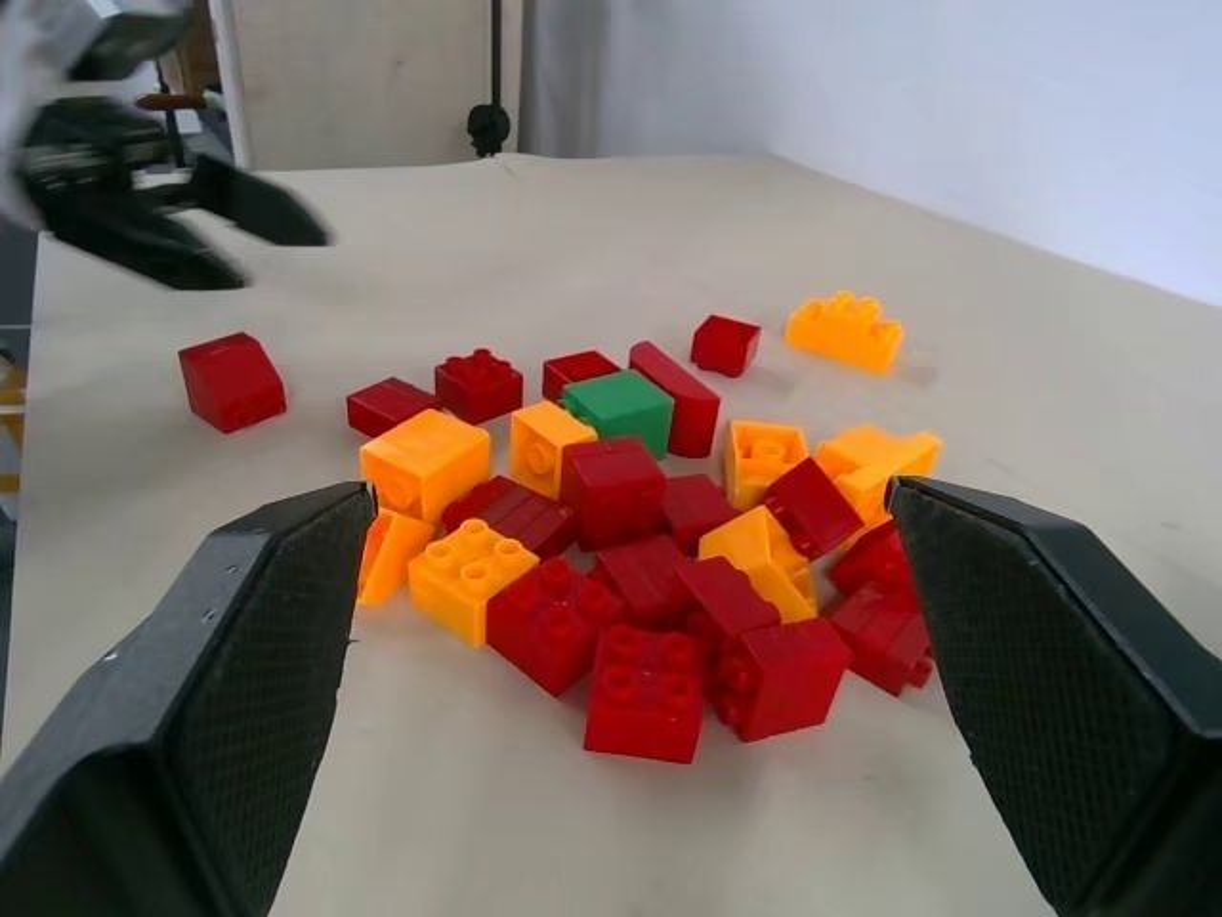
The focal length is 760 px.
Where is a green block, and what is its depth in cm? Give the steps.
Position in the image: (621, 402)
Edges: (565, 386), (672, 423)
Size in pixels = sqrt((672 - 565)^2 + (423 - 386)^2) = 113 px
Physical size ≈ 4.8 cm
Depth = focal length * physical size / size in pixels = 760 * 4.8 / 113 = 32.3 cm
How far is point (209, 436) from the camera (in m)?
0.322
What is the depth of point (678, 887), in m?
0.179
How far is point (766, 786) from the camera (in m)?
0.204
